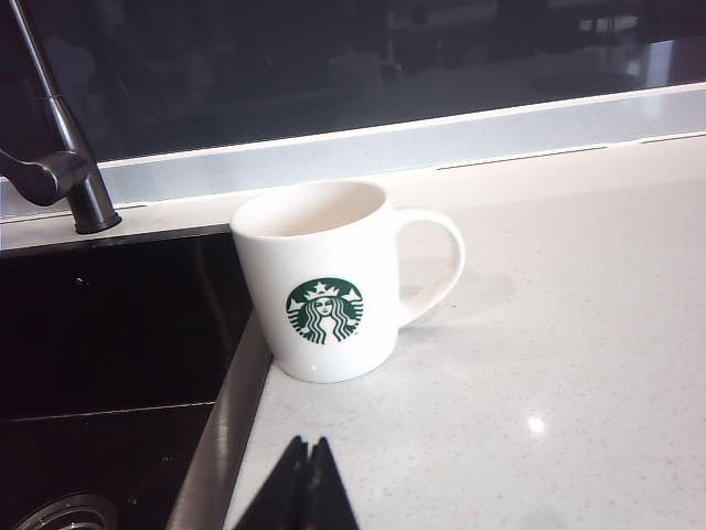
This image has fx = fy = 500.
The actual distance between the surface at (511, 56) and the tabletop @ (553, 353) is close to 16 inches.
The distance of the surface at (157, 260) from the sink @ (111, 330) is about 4 inches.
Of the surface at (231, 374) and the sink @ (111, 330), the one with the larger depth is the sink @ (111, 330).
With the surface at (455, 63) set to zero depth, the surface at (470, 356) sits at -11 inches.
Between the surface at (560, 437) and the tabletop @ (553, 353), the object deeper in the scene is the tabletop @ (553, 353).
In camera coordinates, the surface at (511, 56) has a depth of 22 inches.
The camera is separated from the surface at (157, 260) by 19 inches.
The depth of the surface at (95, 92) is 23 inches.
